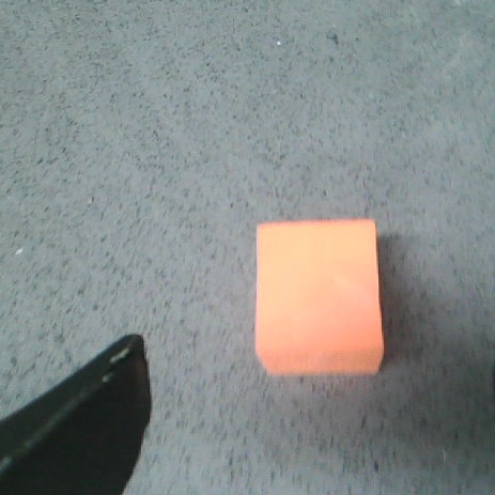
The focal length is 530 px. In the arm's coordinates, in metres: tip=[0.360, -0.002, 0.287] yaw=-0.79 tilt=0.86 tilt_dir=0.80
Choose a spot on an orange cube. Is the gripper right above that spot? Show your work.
Orange cube: pixel (318, 308)
Where the gripper would land: (341, 452)
Offset right in the picture: about -0.009 m
Offset up in the picture: about 0.055 m
Picture right, in the arm's axes = (cos(yaw), sin(yaw)) = (cos(-0.79), sin(-0.79)) = (0.704, -0.710)
Picture up, in the arm's axes = (-sin(yaw), cos(yaw)) = (0.710, 0.704)
Move = offset right * picture right + offset up * picture up = -0.009 * (0.704, -0.710) + 0.055 * (0.710, 0.704) = (0.033, 0.045) m
New position = tip + move = (0.360, -0.002) + (0.033, 0.045) = (0.393, 0.043) m
Distance to move = sqrt(0.033^2 + 0.045^2) = 0.056 m
Lined up (within 0.02 m)? 0.056 >= 0.02, so no
